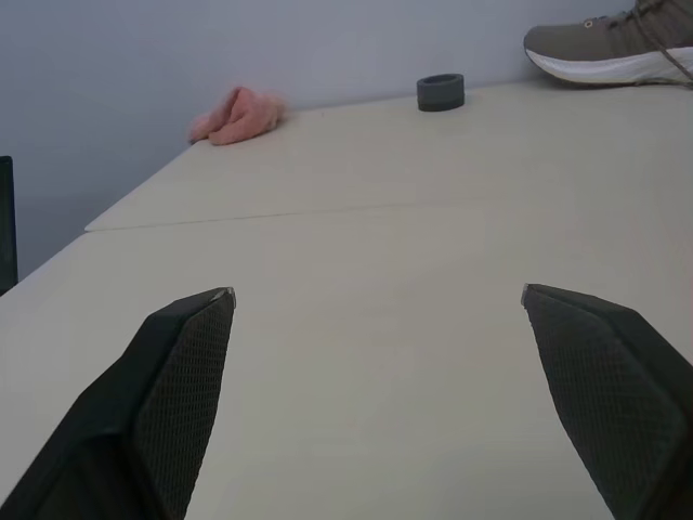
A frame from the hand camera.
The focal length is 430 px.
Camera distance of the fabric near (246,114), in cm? about 62.9 cm
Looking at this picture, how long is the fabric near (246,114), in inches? about 6.0 in
